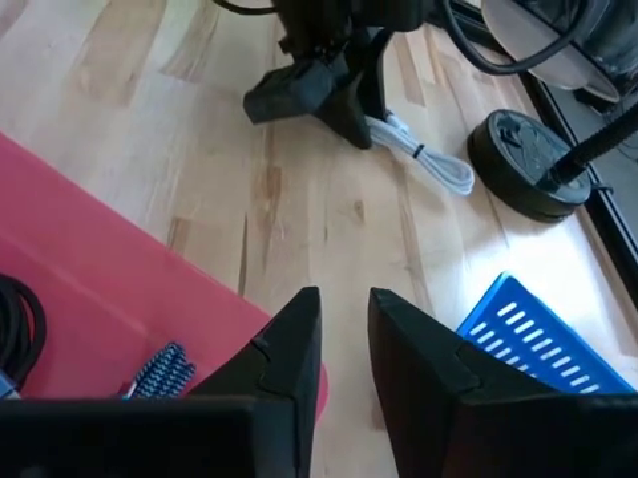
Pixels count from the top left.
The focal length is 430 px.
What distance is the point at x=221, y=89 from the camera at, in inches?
13.3

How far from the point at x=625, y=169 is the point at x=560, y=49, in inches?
118.5

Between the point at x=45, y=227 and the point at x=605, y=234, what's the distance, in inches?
18.7

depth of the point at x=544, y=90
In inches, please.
22.0

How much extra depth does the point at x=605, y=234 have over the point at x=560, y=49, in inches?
6.7

